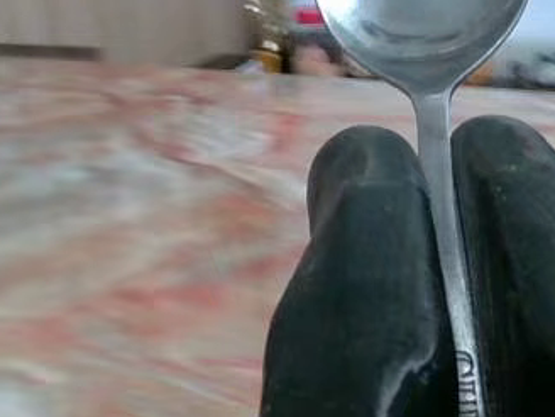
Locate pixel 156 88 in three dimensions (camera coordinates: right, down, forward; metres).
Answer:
(-0.151, -0.152, 0.893)

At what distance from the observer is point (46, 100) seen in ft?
2.80

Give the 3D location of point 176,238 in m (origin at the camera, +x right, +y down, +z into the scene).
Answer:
(-0.067, 0.020, 0.477)

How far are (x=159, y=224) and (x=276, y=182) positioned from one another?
0.11 m

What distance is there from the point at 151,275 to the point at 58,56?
0.81 metres

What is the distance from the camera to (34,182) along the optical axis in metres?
0.58

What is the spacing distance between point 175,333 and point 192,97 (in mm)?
528

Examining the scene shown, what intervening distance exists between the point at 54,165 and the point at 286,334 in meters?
0.58

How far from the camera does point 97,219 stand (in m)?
0.51

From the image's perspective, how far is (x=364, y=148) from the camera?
98 mm

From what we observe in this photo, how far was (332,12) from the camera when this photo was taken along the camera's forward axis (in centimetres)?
12.1

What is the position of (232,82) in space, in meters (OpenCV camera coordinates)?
(-0.058, -0.168, 0.922)

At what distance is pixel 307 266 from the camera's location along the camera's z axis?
74mm

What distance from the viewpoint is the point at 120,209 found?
0.53m

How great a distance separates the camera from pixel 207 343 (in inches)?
14.26

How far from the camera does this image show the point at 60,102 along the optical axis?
84.5 cm
